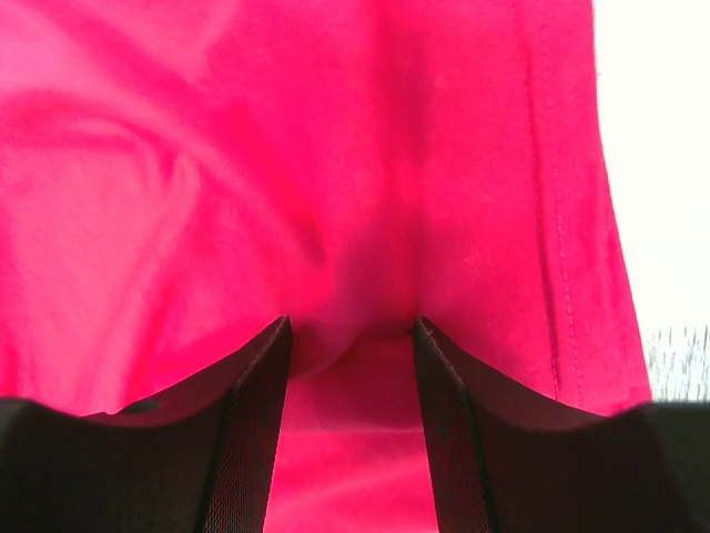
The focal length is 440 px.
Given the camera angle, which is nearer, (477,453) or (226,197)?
(477,453)

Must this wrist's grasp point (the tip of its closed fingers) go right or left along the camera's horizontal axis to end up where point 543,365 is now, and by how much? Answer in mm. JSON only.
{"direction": "right", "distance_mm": 61}

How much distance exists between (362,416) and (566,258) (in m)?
0.086

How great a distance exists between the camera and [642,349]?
0.137 meters

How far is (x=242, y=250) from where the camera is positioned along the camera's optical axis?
0.149 m

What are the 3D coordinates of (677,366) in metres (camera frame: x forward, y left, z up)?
(0.141, -0.106, -0.031)

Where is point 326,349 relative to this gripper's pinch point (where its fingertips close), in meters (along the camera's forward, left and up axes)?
(0.001, 0.009, -0.008)

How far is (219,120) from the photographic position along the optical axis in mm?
136

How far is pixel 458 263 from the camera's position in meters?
0.136

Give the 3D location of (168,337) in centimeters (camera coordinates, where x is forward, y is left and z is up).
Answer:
(16.4, 7.1, -2.5)

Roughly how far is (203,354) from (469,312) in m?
0.098

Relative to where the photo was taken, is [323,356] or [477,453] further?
[323,356]

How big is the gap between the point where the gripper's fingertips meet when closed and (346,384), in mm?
21

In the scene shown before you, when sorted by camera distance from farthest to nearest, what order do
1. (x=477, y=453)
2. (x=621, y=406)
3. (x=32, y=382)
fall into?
(x=32, y=382), (x=621, y=406), (x=477, y=453)

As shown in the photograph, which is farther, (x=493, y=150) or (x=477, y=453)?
(x=493, y=150)

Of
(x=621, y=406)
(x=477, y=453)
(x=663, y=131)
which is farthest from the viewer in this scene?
(x=621, y=406)

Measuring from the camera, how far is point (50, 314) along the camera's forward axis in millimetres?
174

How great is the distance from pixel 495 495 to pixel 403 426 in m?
0.094

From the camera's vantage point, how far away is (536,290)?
0.436 ft

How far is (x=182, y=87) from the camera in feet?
0.443

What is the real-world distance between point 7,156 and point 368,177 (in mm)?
130

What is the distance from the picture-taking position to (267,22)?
0.406ft

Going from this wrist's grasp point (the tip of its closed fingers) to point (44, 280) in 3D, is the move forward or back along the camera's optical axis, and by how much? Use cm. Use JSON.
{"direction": "forward", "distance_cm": 2.0}

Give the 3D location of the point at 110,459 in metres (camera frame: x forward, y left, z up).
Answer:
(0.047, 0.027, -0.020)

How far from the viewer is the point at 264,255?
147 millimetres

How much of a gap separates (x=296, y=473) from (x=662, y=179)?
0.512ft
